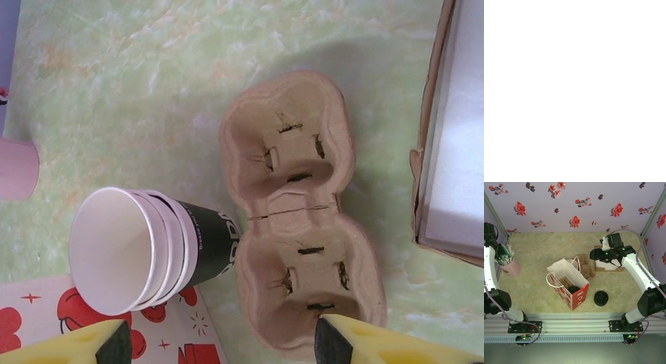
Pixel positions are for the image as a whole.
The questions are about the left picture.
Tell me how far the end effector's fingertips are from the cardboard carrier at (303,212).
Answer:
Something like 0.161 meters.
